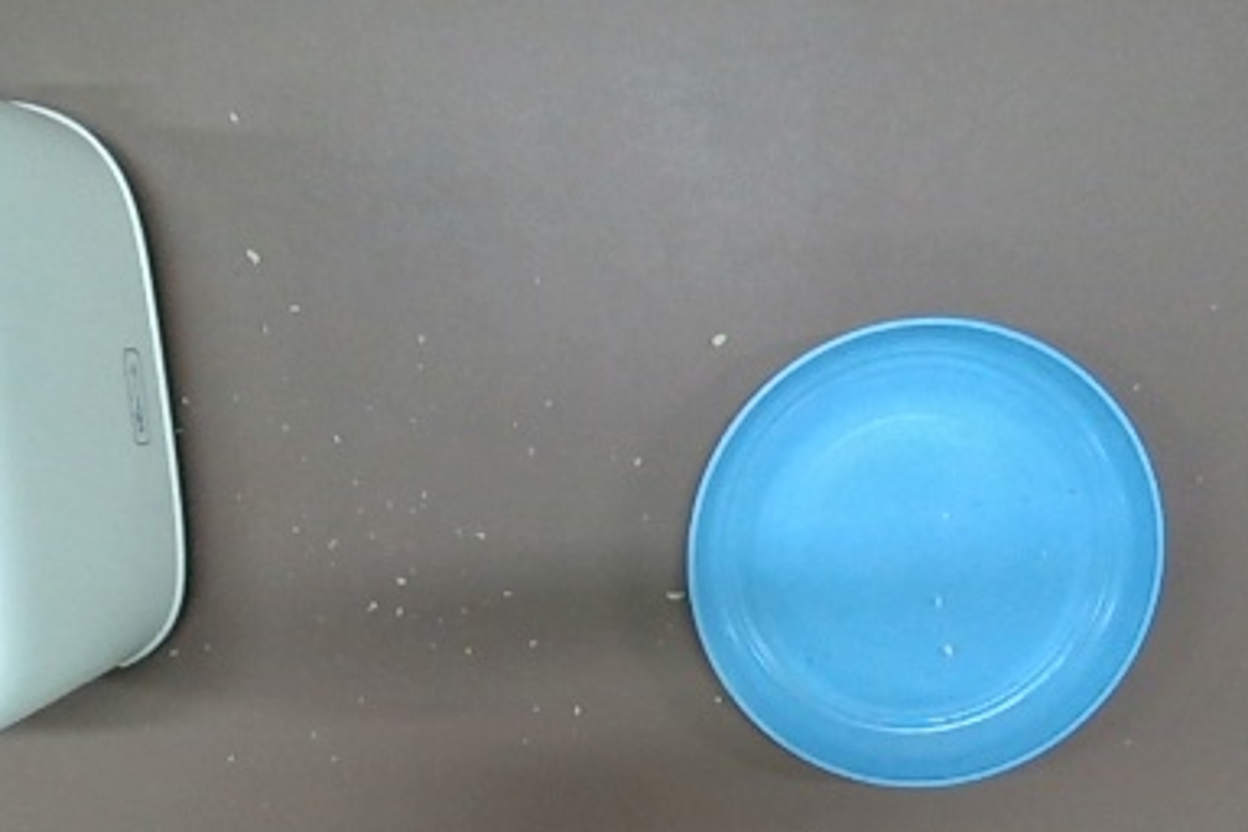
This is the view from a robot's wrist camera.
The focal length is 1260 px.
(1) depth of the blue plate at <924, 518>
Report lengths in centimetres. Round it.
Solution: 54 cm
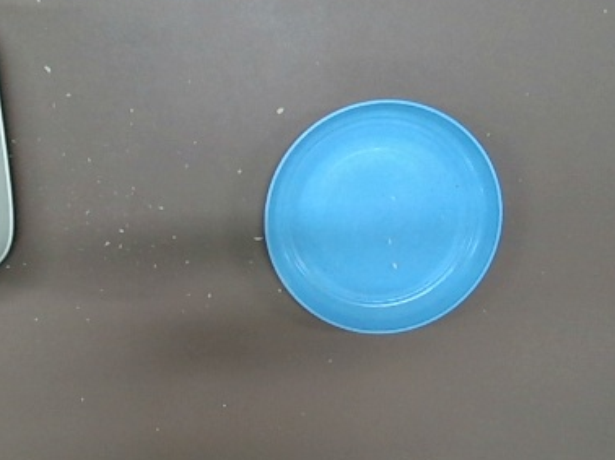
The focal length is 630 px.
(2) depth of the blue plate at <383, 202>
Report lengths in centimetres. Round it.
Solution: 54 cm
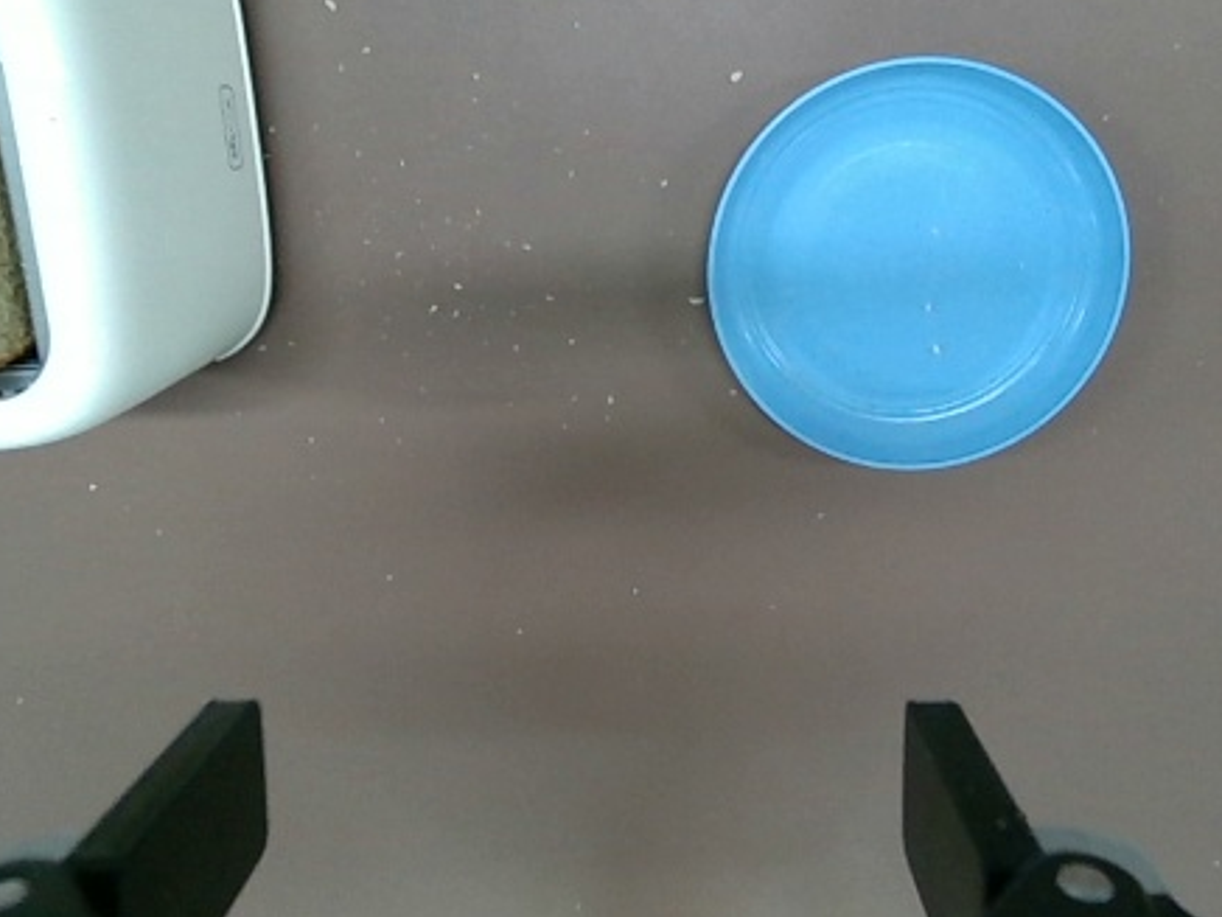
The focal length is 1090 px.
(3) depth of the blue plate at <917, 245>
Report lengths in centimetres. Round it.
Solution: 53 cm
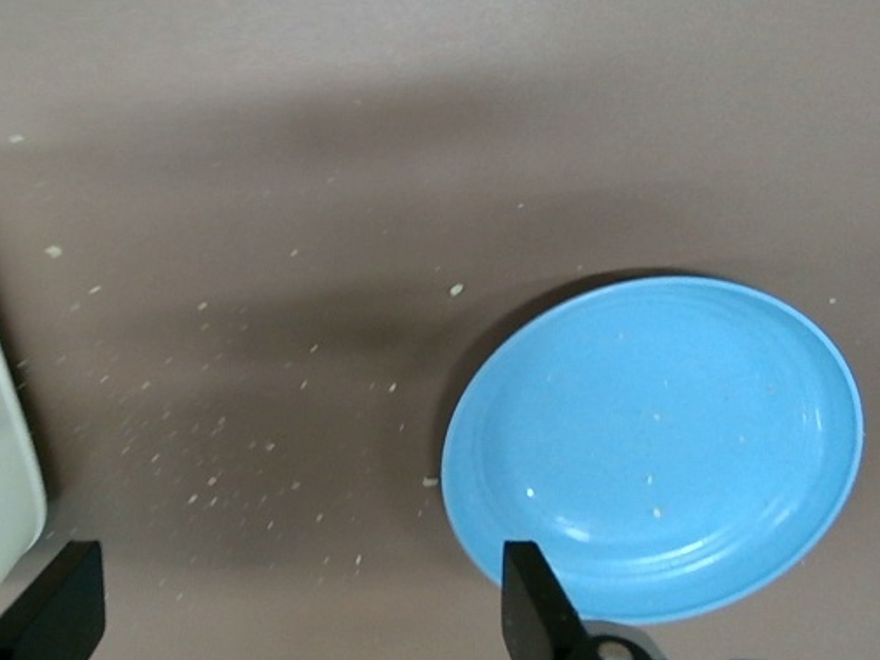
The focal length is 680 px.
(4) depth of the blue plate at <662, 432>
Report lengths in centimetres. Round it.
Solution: 34 cm
